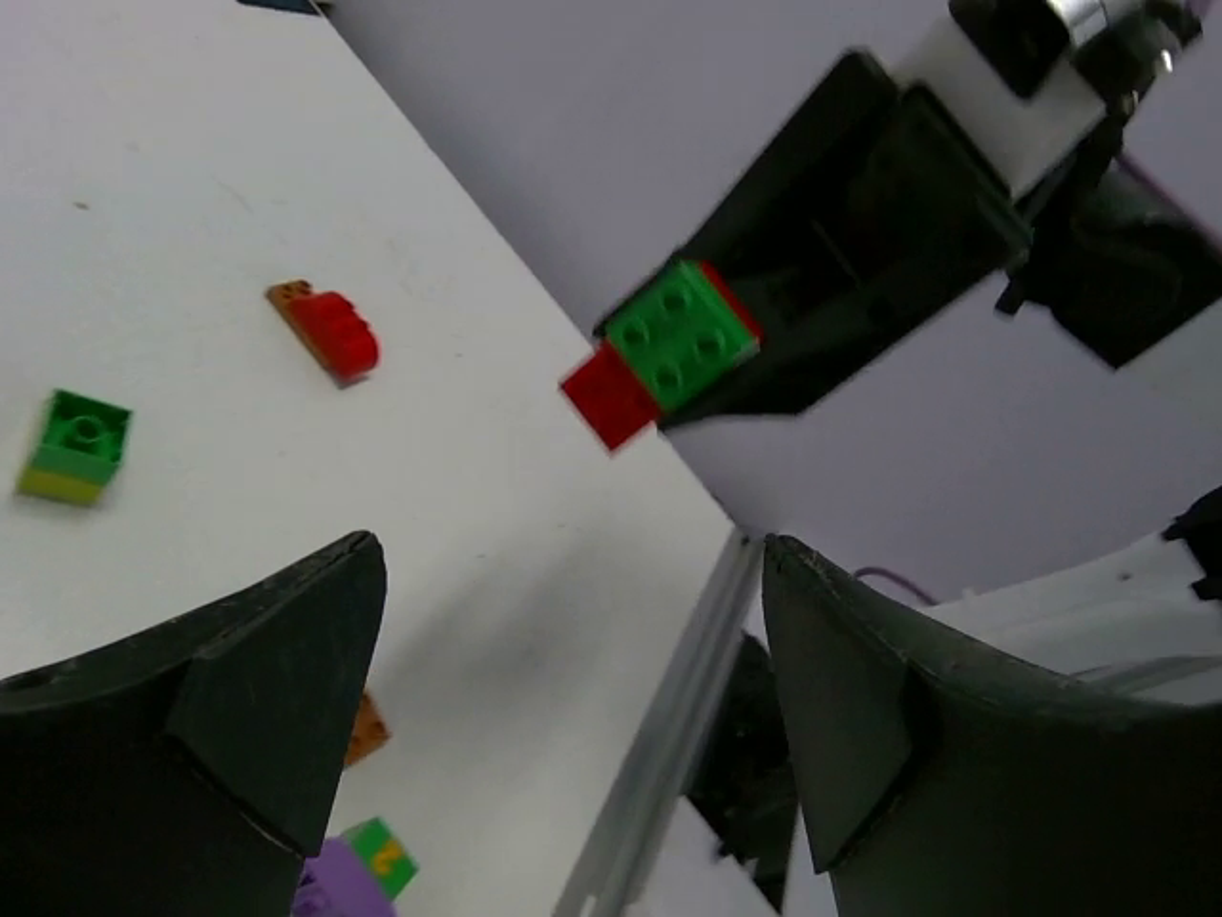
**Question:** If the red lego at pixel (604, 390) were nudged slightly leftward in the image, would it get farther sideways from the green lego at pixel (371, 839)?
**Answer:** no

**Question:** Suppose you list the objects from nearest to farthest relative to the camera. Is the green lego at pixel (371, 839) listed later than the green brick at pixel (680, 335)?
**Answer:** yes

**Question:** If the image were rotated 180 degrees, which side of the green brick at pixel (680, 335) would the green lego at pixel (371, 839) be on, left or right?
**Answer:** right

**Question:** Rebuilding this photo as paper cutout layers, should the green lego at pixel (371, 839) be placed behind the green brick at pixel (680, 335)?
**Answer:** yes

